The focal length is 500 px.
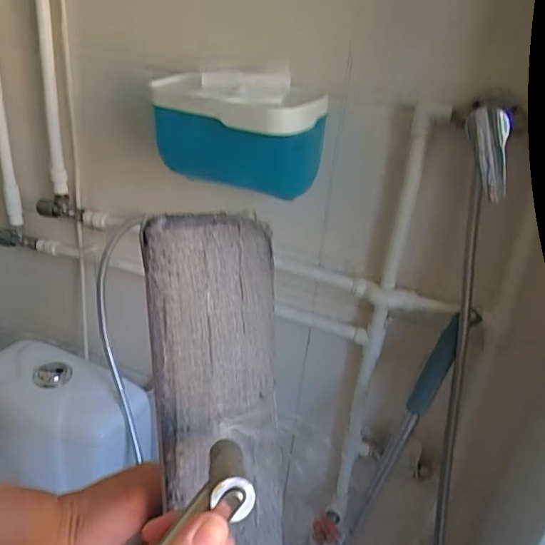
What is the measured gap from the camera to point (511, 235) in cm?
63.7

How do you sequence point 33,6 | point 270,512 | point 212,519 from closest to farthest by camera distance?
point 212,519
point 270,512
point 33,6

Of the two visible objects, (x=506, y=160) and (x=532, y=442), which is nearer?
(x=506, y=160)

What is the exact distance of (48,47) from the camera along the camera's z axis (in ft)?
2.952

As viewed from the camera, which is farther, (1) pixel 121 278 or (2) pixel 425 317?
(1) pixel 121 278

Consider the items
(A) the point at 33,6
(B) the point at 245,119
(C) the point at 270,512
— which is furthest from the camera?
(A) the point at 33,6

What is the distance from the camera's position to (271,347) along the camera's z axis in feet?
1.306

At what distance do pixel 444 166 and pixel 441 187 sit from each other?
0.096ft

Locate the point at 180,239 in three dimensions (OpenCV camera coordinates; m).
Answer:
(-0.058, -0.021, 0.321)

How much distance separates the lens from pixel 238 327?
0.370 m

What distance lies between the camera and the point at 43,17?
0.840 meters

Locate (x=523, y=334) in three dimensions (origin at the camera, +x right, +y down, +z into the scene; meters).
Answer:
(0.346, 0.085, 0.694)

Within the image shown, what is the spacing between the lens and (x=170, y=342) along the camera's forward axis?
319 millimetres

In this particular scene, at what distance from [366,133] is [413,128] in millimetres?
87

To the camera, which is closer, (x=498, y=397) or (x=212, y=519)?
(x=212, y=519)

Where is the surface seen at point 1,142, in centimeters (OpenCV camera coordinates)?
(-52.1, -25.0, 96.5)

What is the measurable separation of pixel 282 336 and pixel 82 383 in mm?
410

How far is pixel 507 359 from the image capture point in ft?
2.329

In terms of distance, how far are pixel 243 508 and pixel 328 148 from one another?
597 mm

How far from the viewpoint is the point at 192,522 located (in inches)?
9.32

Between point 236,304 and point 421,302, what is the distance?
41.4 cm

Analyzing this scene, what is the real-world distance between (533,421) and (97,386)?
0.751 meters

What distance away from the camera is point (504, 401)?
2.382 ft
